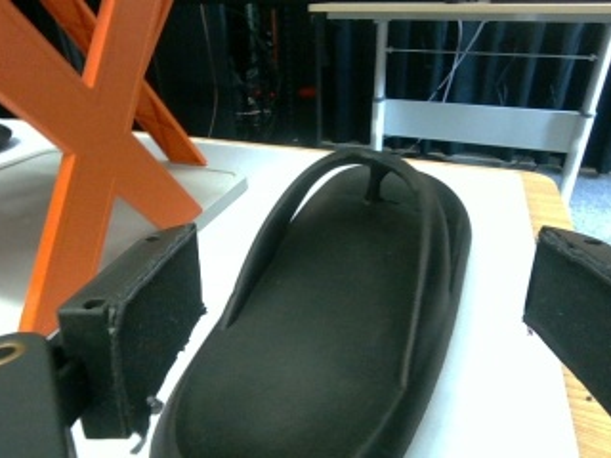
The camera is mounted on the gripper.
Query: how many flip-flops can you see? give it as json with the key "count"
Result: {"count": 1}
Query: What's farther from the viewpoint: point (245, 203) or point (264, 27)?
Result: Looks like point (264, 27).
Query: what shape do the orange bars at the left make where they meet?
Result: an x shape
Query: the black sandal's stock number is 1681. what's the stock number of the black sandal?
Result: 1681
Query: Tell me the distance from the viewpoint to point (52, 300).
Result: Approximately 19.6cm.
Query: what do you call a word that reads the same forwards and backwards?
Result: it's called a palindrome.
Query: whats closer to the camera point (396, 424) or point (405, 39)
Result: It looks like point (396, 424) is nearer.
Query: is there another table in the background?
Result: yes, there's another table standing behind the one up front.
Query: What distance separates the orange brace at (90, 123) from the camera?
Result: Close to 20.1cm.
